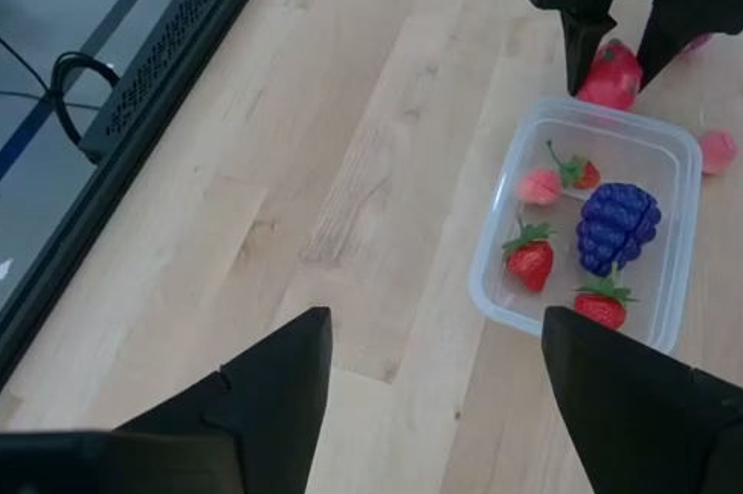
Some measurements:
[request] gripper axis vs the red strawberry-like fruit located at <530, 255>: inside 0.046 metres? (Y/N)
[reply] N
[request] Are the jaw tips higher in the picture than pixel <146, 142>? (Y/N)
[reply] N.
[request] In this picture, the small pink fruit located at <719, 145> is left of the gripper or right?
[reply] Confirmed: right.
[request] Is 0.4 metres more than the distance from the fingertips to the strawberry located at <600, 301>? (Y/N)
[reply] Y
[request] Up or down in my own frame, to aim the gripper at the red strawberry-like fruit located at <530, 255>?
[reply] Shift down.
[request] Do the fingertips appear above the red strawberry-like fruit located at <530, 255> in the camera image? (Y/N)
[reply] N.
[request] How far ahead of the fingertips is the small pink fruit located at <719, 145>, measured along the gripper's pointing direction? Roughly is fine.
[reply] Something like 27 centimetres.
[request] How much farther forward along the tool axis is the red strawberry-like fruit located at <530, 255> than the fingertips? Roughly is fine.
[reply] About 21 centimetres.
